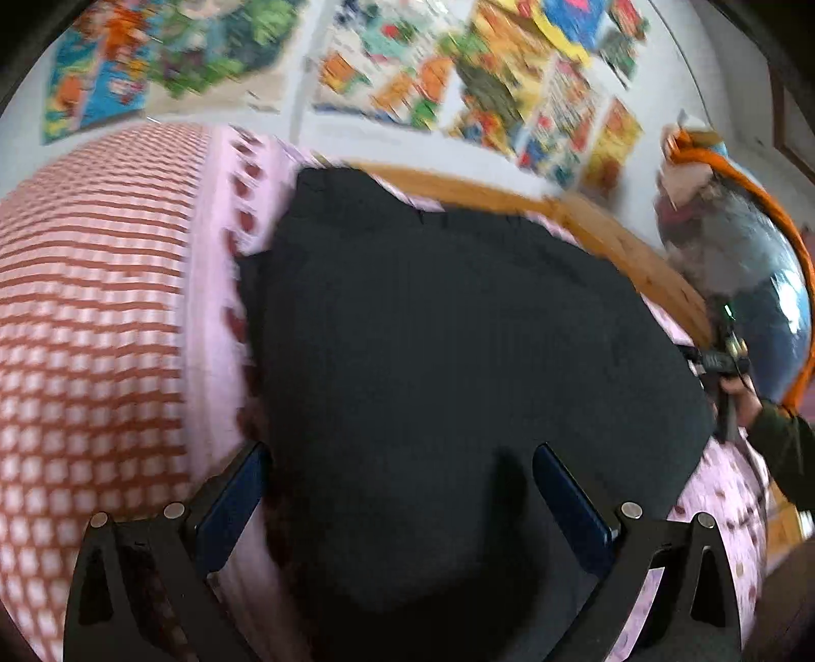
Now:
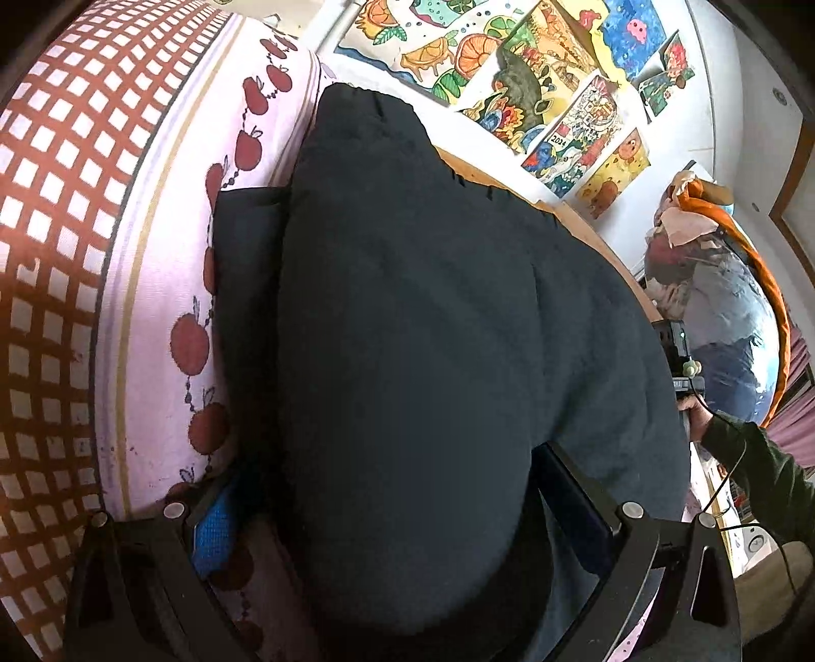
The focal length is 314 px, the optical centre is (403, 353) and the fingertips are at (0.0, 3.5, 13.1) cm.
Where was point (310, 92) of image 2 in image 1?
[281, 175]
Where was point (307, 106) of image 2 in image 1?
[281, 186]
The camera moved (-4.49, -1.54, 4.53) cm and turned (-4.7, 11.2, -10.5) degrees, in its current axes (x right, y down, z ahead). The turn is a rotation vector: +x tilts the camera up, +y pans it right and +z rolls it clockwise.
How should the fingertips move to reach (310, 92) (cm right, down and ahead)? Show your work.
In image 1: (281, 175)
Lens distortion: too large to triangulate
Depth by eye ≈ 11.3 cm
Right of the camera ≈ -4.7 cm
Down from the camera ≈ -13.3 cm
Offset = (right, down, depth) − fingertips = (-4.7, -13.3, 11.3) − (0.0, 3.5, 13.1) = (-4.7, -16.8, -1.8) cm
Between the fingers? no
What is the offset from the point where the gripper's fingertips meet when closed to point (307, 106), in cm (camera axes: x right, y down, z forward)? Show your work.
In image 1: (281, 186)
Lens distortion: too large to triangulate
Depth by eye ≈ 11.3 cm
Right of the camera ≈ -4.7 cm
Down from the camera ≈ -12.1 cm
Offset = (right, down, depth) − fingertips = (-4.7, -12.1, 11.3) − (0.0, 3.5, 13.1) = (-4.7, -15.6, -1.8) cm
Between the fingers? no
